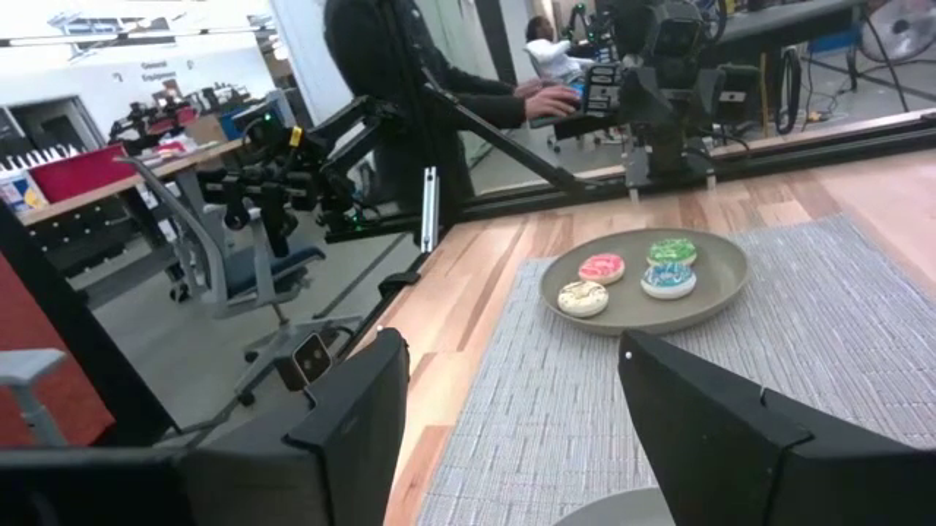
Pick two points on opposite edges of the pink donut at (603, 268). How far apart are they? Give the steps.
Real size ≈ 4.6 cm
Edges: (579, 269), (623, 269)
Apparent size = 623 - 579 = 44 px
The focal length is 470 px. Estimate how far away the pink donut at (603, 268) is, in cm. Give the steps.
Depth = focal length * real size / apparent size = 470 * 4.6 / 44 = 49.1 cm
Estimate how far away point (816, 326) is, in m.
0.371
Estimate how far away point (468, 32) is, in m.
4.575
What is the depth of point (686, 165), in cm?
69.4
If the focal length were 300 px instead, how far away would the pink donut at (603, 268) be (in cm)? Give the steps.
Depth = focal length * real size / apparent size = 300 * 4.6 / 44 = 31.4 cm
